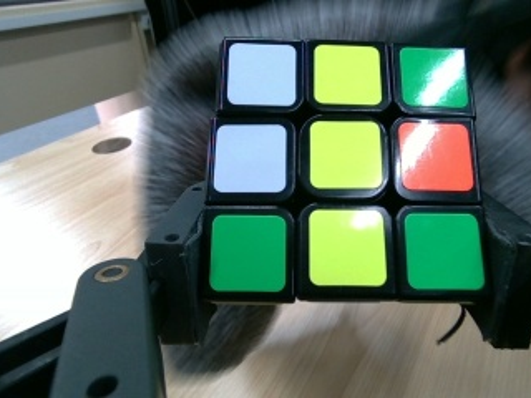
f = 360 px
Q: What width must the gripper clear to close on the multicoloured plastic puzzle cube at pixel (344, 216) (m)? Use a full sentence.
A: The width across the multicoloured plastic puzzle cube at pixel (344, 216) works out to 0.062 m.
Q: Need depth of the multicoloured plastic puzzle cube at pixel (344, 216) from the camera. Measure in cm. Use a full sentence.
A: Along the camera's viewing axis, the multicoloured plastic puzzle cube at pixel (344, 216) is 8.1 cm out.
